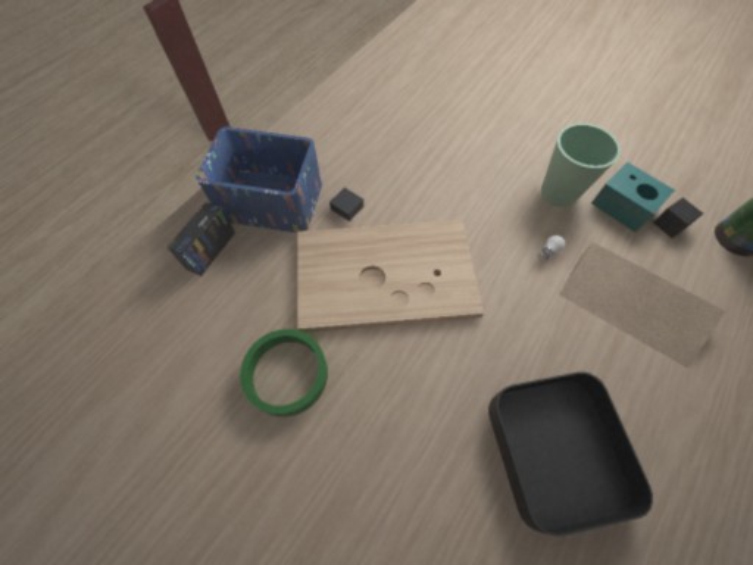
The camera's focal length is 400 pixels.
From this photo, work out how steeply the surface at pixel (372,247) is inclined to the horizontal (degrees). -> 0
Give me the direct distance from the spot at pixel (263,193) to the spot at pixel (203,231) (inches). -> 3
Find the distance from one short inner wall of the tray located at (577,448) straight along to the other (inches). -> 5
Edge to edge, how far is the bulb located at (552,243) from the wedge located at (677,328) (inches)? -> 1
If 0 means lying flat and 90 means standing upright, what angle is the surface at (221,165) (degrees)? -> 90
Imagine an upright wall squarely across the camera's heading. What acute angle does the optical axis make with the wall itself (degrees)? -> 27
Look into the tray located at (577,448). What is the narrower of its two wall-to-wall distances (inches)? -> 4
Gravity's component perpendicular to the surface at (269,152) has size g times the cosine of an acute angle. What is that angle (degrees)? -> 90
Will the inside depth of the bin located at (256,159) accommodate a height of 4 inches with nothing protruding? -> no
